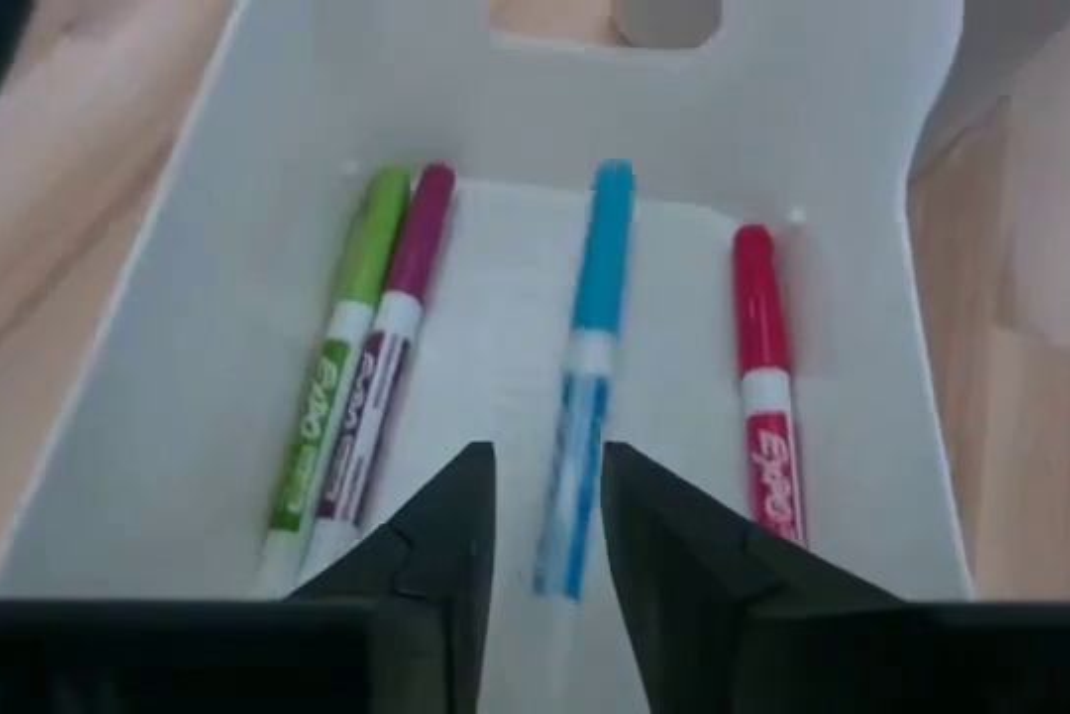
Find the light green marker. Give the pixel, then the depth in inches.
(331,385), 6.3 inches
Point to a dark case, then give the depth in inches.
I can't see the dark case here.
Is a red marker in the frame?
Yes.
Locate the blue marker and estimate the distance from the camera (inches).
(587,377), 6.3 inches
